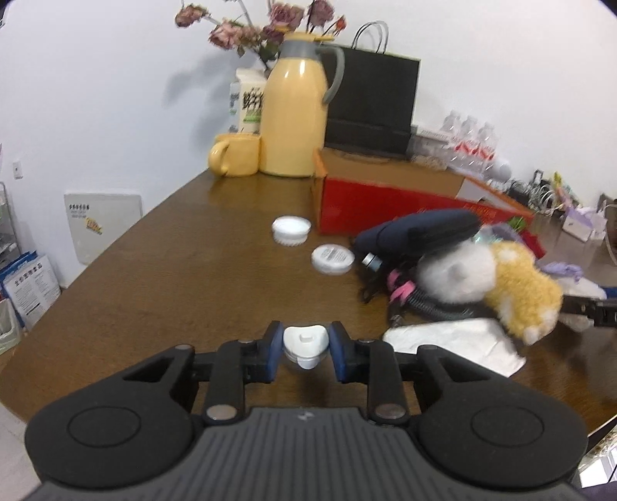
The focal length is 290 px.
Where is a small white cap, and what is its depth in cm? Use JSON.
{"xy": [290, 230], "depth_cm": 31.1}
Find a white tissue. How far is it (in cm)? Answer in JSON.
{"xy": [478, 340], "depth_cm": 19.0}
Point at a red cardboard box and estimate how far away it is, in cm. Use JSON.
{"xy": [358, 194], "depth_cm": 31.7}
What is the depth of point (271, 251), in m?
0.30
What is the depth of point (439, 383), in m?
0.07
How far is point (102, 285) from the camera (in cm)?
21.6
